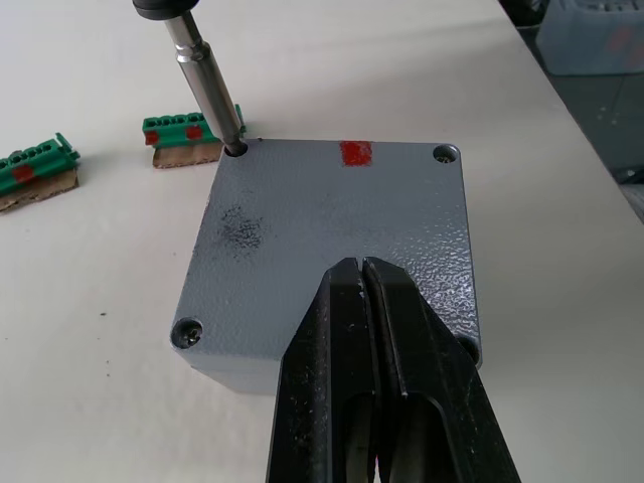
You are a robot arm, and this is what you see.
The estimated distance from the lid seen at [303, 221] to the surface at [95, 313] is 104 mm.
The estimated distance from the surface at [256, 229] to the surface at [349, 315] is 49 mm.
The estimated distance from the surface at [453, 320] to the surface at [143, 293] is 126 mm.
